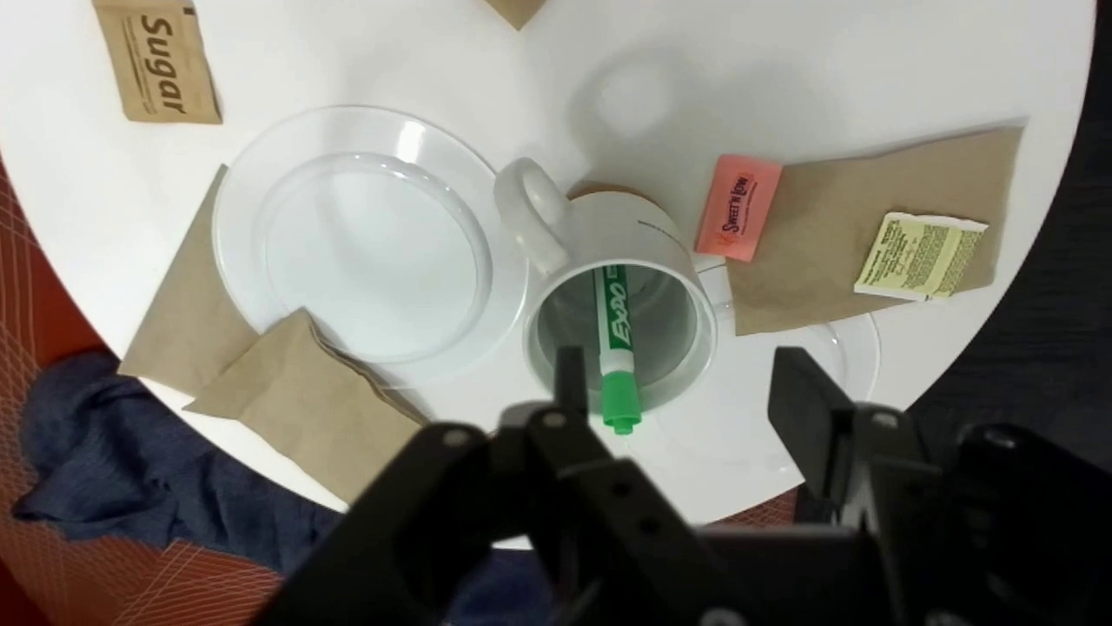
Tell me the width of the pink packet seen at (x=747, y=176) in the real world. Give it in m. Format: JSON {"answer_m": 0.037}
What does the pink packet seen at (x=747, y=176) measure lengthwise, in m? Format: JSON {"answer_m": 0.059}
At what distance from the camera does the yellow packet seen at (x=924, y=244) appear, in m? Format: JSON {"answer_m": 0.388}
Is it the pink packet seen at (x=747, y=176) or the mug that's closer to the camera? Format: JSON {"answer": "mug"}
